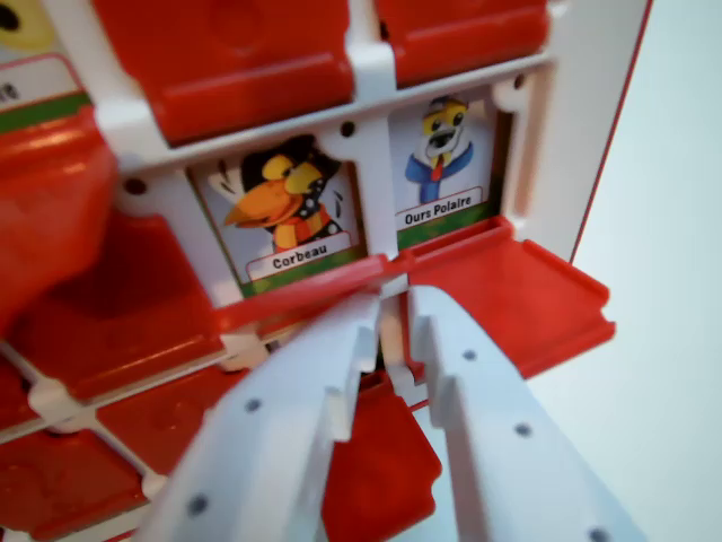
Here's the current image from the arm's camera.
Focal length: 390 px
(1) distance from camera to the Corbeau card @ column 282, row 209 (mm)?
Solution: 70 mm
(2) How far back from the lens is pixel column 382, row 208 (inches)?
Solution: 2.8 in
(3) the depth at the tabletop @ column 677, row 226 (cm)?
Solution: 15.0 cm
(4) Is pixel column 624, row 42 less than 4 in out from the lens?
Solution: yes
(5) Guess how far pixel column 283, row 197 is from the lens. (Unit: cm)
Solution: 6.9 cm
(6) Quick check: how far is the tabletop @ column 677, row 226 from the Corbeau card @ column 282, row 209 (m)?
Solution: 0.157 m
